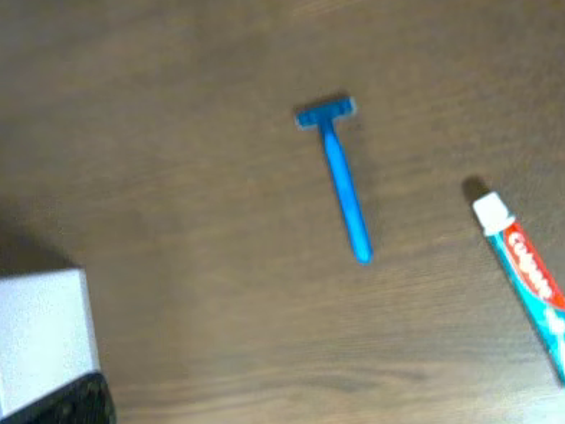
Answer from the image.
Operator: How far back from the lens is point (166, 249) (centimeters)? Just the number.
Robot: 37.8
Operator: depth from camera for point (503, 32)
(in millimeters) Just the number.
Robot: 309
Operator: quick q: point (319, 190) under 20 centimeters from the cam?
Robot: No.
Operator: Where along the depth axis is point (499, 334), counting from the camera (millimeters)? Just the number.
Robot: 306
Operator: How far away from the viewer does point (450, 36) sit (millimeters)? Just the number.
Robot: 319
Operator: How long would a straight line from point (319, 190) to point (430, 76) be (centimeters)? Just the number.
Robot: 11.2
